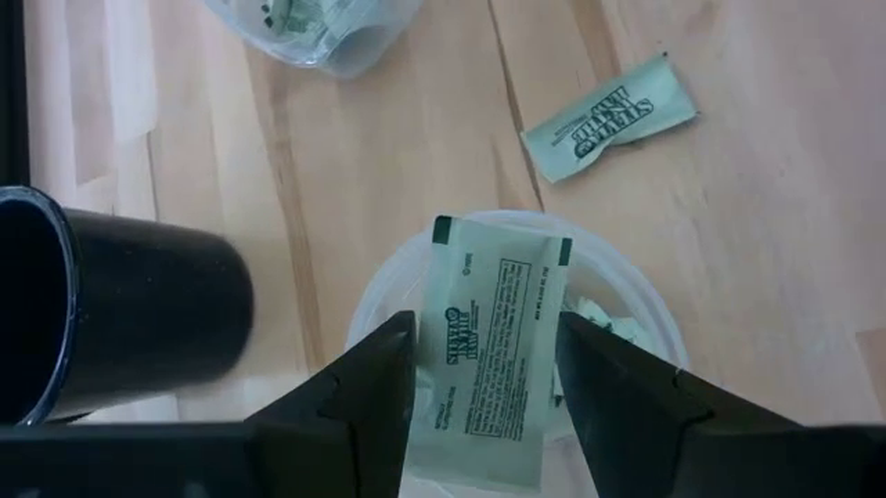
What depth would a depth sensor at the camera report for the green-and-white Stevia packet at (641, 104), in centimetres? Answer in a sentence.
Its depth is about 17.2 centimeters.

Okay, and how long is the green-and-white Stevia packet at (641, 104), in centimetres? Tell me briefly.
Probably 6.0 centimeters.

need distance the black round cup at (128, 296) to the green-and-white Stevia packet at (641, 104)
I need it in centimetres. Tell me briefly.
~21.5 centimeters

